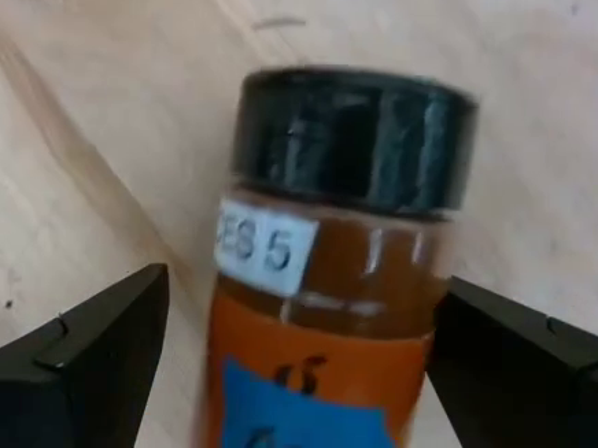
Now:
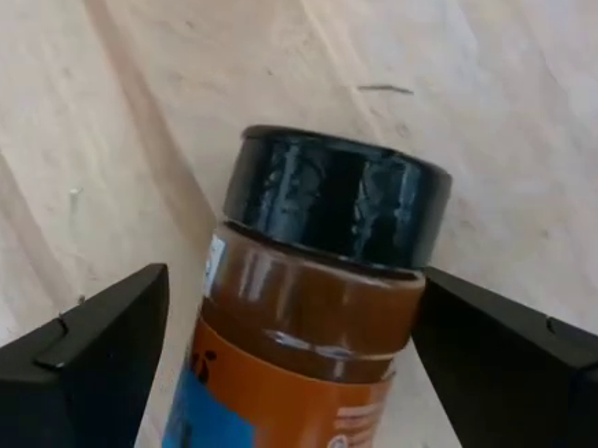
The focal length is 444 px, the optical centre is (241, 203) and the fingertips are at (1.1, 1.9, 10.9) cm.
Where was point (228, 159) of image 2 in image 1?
[133, 130]
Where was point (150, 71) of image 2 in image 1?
[29, 48]
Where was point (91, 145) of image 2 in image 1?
out of view
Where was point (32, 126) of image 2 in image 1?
out of view
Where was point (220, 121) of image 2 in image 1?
[113, 88]
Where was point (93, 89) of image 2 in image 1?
out of view
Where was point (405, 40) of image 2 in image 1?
out of view
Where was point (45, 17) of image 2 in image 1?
out of view
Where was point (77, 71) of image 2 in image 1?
out of view
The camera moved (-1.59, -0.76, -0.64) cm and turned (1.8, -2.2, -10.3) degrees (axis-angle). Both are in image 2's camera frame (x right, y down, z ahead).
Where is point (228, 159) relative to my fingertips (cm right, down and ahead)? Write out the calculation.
Same point in image 1: (133, 130)
Lens distortion: small
With the camera's turn undone = (133, 130) rotated by (-1.8, 2.2, 10.3) degrees = (165, 128)
Shift in x = 165 - 228 = -63 px
Pixels from centre = 165 - 241 = -76 px
Depth = (focal length * move right - pixels from centre * move ahead) / shift = (444 * (-1.59) - (-76) * (-0.64)) / (-63) = (-705.96 - 48.64) / (-63) = -754.6 / (-63) = 12.0 cm
Right of the camera = (x - centre x) * depth / focal length = (228 - 241) * 12.0 / 444 = -0.4 cm
Down from the camera = (y - centre y) * depth / focal length = (159 - 203) * 12.0 / 444 = -1.2 cm
From the fingertips = (right, down, depth) - fingertips = (-0.4, -1.2, 12.0) - (1.1, 1.9, 10.9) = (-1.5, -3.1, 1.1) cm
Between the fingers? no
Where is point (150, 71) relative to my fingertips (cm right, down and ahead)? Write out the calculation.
Same point in image 1: (29, 48)
Lens distortion: small
With the camera's turn undone = (29, 48) rotated by (-1.8, 2.2, 10.3) degrees = (81, 33)
Shift in x = 81 - 150 = -69 px
Pixels from centre = 81 - 241 = -160 px
Depth = (focal length * move right - pixels from centre * move ahead) / shift = (444 * (-1.59) - (-160) * (-0.64)) / (-69) = (-705.96 - 102.4) / (-69) = -808.36 / (-69) = 11.7 cm
Right of the camera = (x - centre x) * depth / focal length = (150 - 241) * 11.7 / 444 = -2.4 cm
Down from the camera = (y - centre y) * depth / focal length = (71 - 203) * 11.7 / 444 = -3.5 cm
From the fingertips = (right, down, depth) - fingertips = (-2.4, -3.5, 11.7) - (1.1, 1.9, 10.9) = (-3.5, -5.4, 0.8) cm
Between the fingers? no
